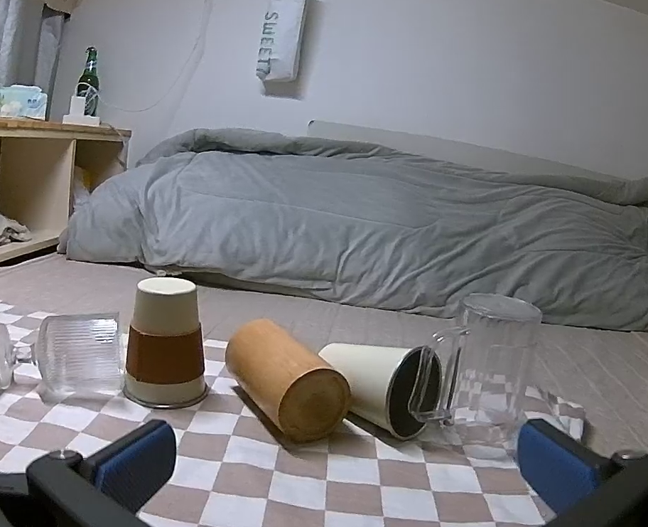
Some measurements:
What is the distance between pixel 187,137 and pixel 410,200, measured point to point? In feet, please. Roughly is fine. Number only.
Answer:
2
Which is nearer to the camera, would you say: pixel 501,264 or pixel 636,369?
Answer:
pixel 636,369
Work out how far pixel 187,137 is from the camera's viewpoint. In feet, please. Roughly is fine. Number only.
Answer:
5
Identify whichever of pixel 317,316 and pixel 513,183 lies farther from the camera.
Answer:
pixel 513,183
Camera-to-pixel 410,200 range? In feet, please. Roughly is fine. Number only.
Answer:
4
